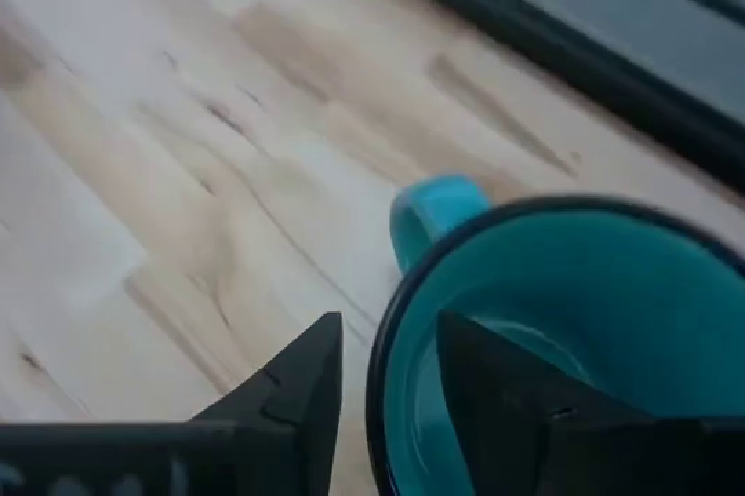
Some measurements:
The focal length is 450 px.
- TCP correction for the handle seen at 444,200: Right by 2.1 cm, up by 1.9 cm.
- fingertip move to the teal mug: Right by 6.3 cm, up by 0.0 cm, forward by 2.8 cm.
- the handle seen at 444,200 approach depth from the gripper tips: 4.7 cm.
